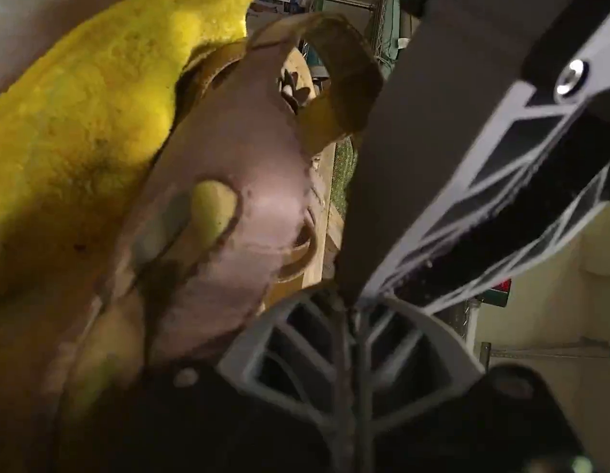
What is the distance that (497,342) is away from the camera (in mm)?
2618

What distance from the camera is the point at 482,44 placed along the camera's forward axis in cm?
6.9

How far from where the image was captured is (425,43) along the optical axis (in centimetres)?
7.8

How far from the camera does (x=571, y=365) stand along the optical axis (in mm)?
2638

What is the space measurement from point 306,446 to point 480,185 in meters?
0.051

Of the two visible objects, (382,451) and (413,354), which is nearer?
(382,451)

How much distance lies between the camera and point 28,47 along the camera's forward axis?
0.319ft

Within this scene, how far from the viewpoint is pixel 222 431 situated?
0.239 feet

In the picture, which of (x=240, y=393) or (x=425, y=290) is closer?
(x=240, y=393)

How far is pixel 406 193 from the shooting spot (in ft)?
0.276

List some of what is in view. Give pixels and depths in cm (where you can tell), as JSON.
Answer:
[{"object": "nubby yellow towel", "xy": [5, 223]}, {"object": "tan leather strappy sandal", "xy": [218, 169], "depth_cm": 9.4}]

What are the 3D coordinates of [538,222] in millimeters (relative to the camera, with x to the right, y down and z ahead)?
(53, -2, 103)

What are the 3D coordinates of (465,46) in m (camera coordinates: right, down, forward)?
(0.026, -0.031, 0.072)

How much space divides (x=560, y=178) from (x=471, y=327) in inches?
90.41

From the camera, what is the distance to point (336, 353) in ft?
0.302

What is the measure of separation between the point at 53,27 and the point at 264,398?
0.303 feet

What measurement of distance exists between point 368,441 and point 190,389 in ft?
0.099
